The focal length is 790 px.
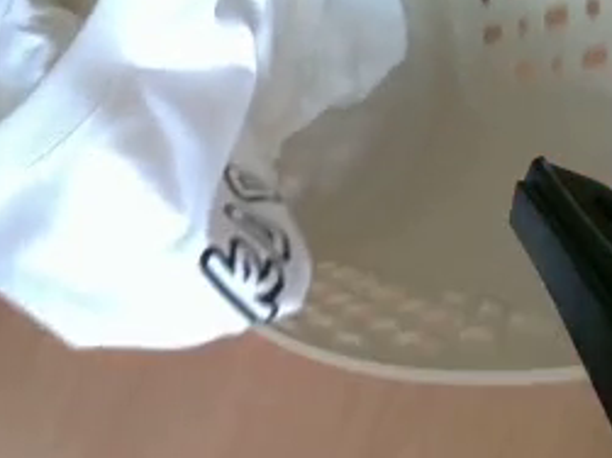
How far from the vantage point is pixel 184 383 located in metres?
0.664

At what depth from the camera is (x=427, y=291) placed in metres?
0.503

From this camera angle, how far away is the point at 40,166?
289mm

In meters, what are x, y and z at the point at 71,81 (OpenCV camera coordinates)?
(-0.091, -0.057, 0.296)

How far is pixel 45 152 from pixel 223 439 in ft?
1.449

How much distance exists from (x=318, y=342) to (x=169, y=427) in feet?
1.119

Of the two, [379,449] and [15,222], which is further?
[379,449]

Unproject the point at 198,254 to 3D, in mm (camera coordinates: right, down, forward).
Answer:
(-43, 10, 305)

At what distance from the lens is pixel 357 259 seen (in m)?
0.600

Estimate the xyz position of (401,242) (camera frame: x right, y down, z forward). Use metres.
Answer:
(0.066, 0.010, 0.600)

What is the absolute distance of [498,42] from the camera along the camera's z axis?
660mm

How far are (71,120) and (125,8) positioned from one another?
0.057m

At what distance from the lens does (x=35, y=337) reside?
0.620 meters

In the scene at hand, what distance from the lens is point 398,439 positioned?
734mm

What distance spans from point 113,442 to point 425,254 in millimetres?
298

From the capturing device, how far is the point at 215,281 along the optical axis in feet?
1.021

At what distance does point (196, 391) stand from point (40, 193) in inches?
16.05

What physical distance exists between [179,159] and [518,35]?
41.3cm

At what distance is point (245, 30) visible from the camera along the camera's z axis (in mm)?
352
